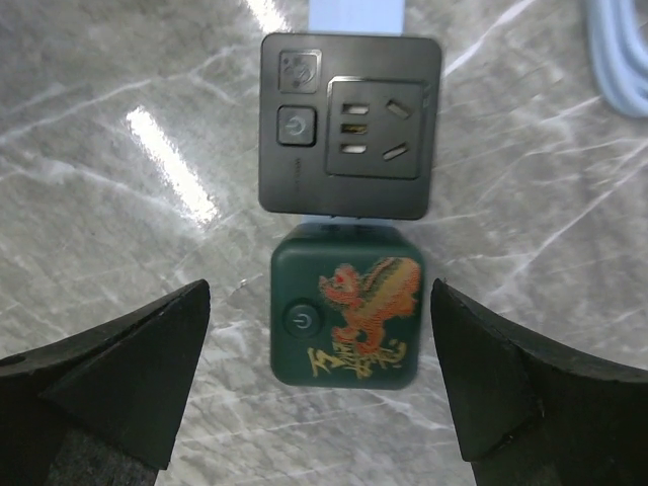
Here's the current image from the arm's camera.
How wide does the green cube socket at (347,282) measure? 5.4 cm.
